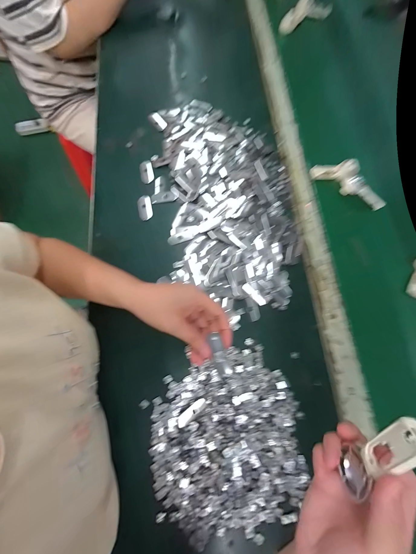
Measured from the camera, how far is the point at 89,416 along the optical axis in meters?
0.252

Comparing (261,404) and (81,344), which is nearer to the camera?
(81,344)

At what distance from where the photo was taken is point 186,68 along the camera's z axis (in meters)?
0.521

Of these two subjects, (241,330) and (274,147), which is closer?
(241,330)

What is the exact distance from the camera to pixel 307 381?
0.361m

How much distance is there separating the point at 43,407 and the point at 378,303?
0.569 metres

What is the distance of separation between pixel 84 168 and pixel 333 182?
0.834m

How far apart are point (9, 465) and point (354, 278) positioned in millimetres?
587

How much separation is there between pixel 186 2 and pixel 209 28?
0.095m

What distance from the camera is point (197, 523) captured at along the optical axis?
0.302 metres

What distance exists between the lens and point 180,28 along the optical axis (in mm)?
594

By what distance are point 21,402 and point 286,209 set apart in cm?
47.6

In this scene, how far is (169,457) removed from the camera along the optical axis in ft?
1.057

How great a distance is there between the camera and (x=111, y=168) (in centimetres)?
45.7

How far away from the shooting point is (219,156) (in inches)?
17.35

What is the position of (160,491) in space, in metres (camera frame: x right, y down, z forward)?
(-0.067, 0.304, 0.311)

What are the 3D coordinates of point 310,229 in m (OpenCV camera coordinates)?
(0.204, -0.094, 0.435)

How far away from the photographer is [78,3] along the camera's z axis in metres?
0.510

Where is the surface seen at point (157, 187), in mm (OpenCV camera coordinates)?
(-102, -182, 447)

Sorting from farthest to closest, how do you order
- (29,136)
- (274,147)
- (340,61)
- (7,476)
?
(29,136), (340,61), (274,147), (7,476)

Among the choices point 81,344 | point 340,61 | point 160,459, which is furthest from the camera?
point 340,61

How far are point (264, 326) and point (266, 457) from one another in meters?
0.189

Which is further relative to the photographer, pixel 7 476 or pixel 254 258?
pixel 254 258
